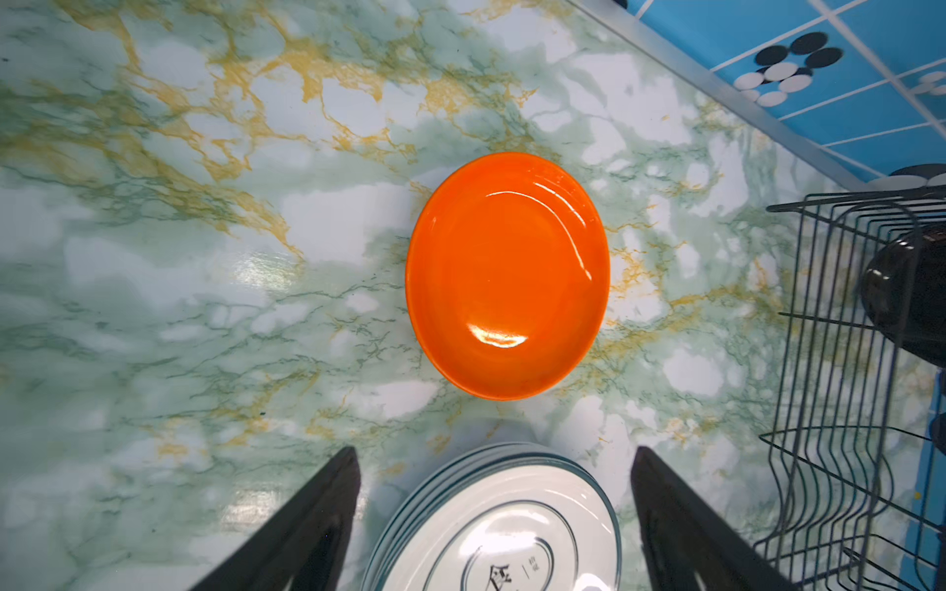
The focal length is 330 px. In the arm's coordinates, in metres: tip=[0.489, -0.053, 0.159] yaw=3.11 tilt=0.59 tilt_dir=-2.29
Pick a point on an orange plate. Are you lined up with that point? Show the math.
Orange plate: at (507, 255)
Where the gripper would land: (406, 353)
Gap right in the picture ≈ 0.069 m
Gap up in the picture ≈ 0.063 m
Picture right, in the arm's axes = (cos(yaw), sin(yaw)) = (cos(3.11), sin(3.11)) = (-1.000, 0.032)
Picture up, in the arm's axes = (-sin(yaw), cos(yaw)) = (-0.032, -1.000)
Move = gap right × picture right + gap up × picture up = 0.069 × (-1.000, 0.032) + 0.063 × (-0.032, -1.000) = (-0.071, -0.061) m
New position = tip + move = (0.489, -0.053) + (-0.071, -0.061) = (0.418, -0.114) m
Length of the move = √((-0.071)² + (-0.061)²) = 0.094 m
Lined up (within 0.02 m)? 0.094 ≥ 0.02, so no
